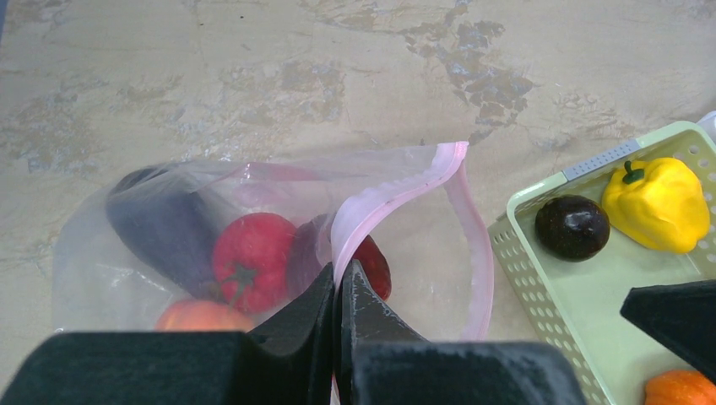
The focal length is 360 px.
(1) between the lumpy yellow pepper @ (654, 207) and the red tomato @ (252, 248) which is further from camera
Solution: the lumpy yellow pepper
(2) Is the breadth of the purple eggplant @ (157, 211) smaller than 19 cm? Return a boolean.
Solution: true
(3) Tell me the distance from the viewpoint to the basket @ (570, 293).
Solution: around 36.6 cm
